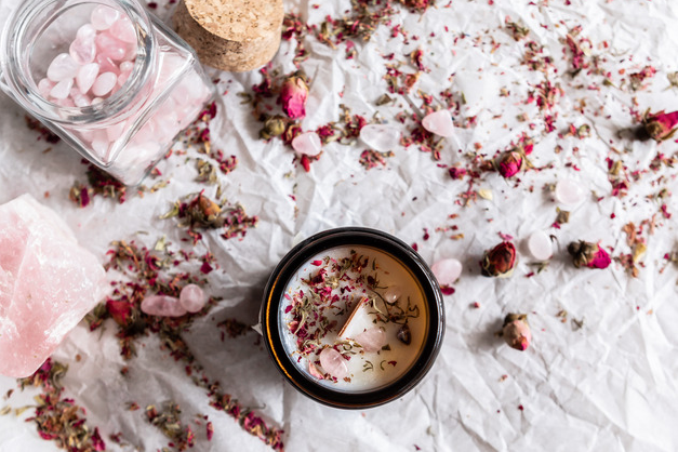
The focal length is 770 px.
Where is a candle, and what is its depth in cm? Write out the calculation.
Pixel: (353, 317)
Edge pixels: (281, 263), (426, 371)
Size in the image = √((426 − 281)² + (371 − 263)²) = 181 px
Physical size ≈ 7.5 cm
Distance from the camera = focal length × physical size ÷ size in the image = 770 × 7.5 ÷ 181 = 31.9 cm
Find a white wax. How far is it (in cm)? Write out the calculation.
Pixel: (366, 318)
Edge pixels: (280, 302), (425, 332)
Size in the image = √((425 − 280)² + (332 − 302)²) = 148 px
Physical size ≈ 6.2 cm
Distance from the camera = focal length × physical size ÷ size in the image = 770 × 6.2 ÷ 148 = 32.3 cm
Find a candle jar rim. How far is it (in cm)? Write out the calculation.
Pixel: (346, 240)
Edge pixels: (275, 268), (430, 368)
Size in the image = √((430 − 275)² + (368 − 268)²) = 184 px
Physical size ≈ 7.6 cm
Distance from the camera = focal length × physical size ÷ size in the image = 770 × 7.6 ÷ 184 = 31.8 cm
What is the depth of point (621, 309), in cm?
36.8
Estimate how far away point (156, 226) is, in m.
0.372
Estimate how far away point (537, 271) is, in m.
0.371
